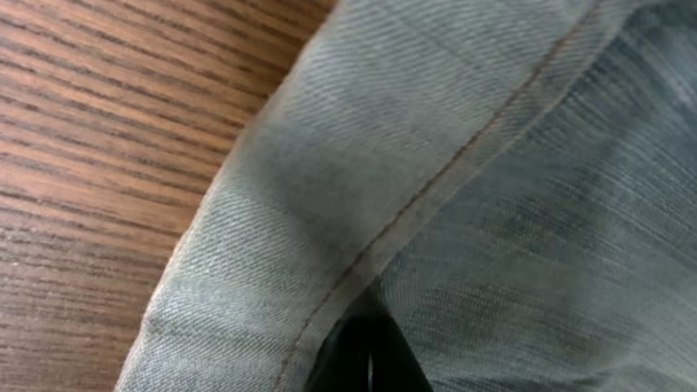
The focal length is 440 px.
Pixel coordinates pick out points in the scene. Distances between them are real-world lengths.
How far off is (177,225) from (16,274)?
28 millimetres

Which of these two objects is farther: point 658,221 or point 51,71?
point 658,221

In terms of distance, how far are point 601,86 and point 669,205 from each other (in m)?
0.044

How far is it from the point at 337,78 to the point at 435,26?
2.0 cm

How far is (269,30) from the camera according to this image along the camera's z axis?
0.241ft

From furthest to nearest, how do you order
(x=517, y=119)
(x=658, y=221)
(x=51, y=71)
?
(x=658, y=221) > (x=517, y=119) > (x=51, y=71)

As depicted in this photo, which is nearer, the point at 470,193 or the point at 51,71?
the point at 51,71

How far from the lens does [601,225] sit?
0.105 metres

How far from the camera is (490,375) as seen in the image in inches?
4.53

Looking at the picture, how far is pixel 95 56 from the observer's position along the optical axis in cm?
6.9

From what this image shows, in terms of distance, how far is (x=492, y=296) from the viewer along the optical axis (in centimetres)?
10.6

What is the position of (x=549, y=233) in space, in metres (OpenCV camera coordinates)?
(0.049, 0.009, 0.103)

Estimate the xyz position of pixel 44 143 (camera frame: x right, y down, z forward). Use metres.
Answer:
(-0.050, -0.009, 0.073)

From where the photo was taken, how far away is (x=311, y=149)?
0.270 feet

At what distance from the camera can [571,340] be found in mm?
117

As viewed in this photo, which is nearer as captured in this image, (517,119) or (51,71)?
(51,71)

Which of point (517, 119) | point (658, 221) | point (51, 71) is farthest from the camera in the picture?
point (658, 221)

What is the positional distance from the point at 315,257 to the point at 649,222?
0.287ft

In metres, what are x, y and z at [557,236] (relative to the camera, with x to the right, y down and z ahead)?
(0.051, 0.010, 0.104)

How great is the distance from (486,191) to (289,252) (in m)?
0.045

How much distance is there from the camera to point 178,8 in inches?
2.72

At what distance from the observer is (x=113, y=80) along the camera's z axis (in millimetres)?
71

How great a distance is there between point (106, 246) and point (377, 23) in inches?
2.52
